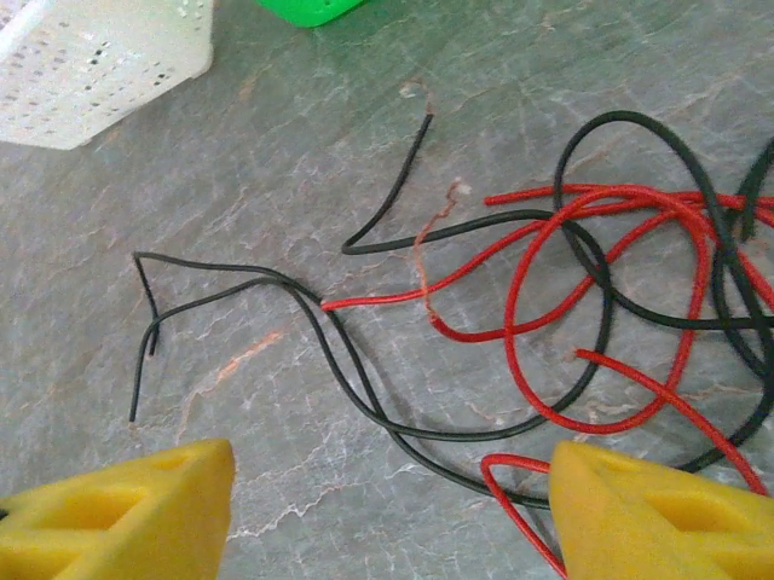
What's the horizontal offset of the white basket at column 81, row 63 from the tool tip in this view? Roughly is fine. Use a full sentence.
The lateral offset of the white basket at column 81, row 63 from the gripper fingertips is 19cm to the left.

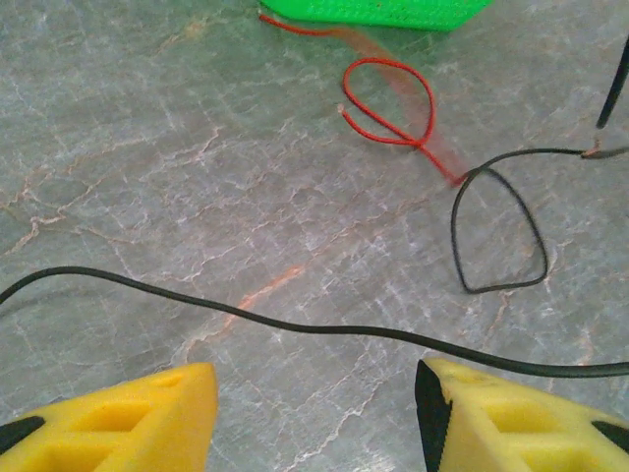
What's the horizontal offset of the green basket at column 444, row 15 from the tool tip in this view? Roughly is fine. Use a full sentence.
The lateral offset of the green basket at column 444, row 15 from the gripper fingertips is 10cm to the right.

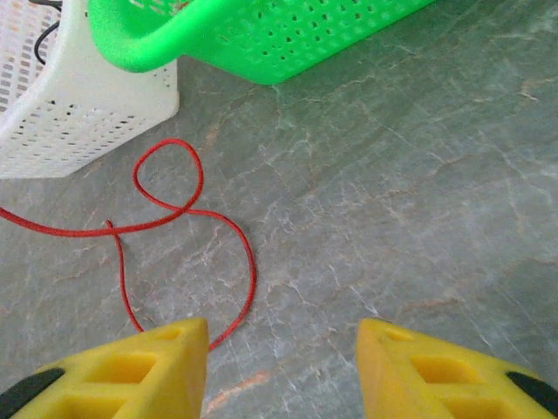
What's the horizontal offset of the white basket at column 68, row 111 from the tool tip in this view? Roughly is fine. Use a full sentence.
The lateral offset of the white basket at column 68, row 111 from the gripper fingertips is 14cm to the left.

